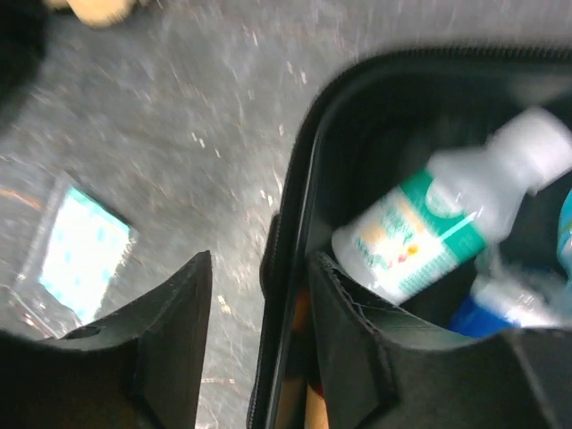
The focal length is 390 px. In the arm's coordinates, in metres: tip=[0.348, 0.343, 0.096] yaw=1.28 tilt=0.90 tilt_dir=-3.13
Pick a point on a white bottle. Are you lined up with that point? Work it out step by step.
White bottle: pixel (446, 214)
Where the gripper would land if it went straight down: (314, 238)
Error right in the picture: about 0.068 m
Error up in the picture: about 0.017 m
Picture right, in the arm's axes = (cos(yaw), sin(yaw)) = (cos(1.28), sin(1.28)) = (0.287, 0.958)
Picture up, in the arm's axes = (-sin(yaw), cos(yaw)) = (-0.958, 0.287)
Move = error right * picture right + error up * picture up = 0.068 * (0.287, 0.958) + 0.017 * (-0.958, 0.287) = (0.003, 0.070) m
New position = tip + move = (0.348, 0.343) + (0.003, 0.070) = (0.351, 0.413) m
Length of the move = sqrt(0.003^2 + 0.070^2) = 0.070 m
Lined up (within 0.02 m)? 0.070 >= 0.02, so no
